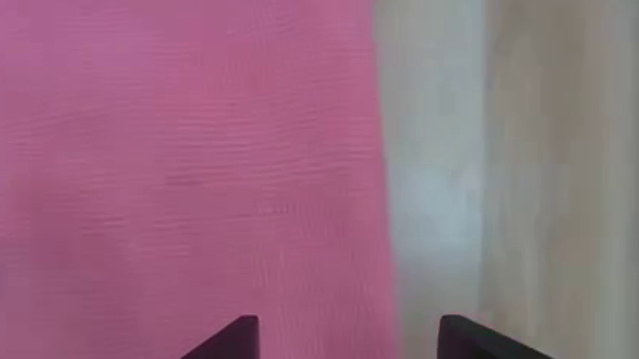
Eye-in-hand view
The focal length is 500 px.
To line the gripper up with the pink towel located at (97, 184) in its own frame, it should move 6.8cm to the left and 2.3cm up.
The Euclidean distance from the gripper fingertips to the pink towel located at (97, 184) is 8.2cm.
